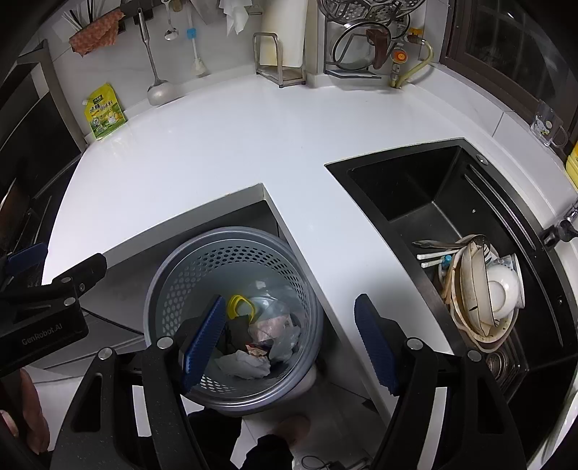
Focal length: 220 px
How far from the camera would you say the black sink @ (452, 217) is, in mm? approximately 479 millimetres
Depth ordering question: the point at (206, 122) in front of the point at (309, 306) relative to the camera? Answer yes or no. no
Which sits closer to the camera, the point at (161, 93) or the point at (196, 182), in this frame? the point at (196, 182)
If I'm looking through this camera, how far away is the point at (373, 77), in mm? approximately 451 millimetres
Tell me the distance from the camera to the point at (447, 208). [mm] approximately 486 millimetres
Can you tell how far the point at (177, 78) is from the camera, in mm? approximately 500 millimetres
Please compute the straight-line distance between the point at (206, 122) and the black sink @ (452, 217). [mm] approximately 653 millimetres
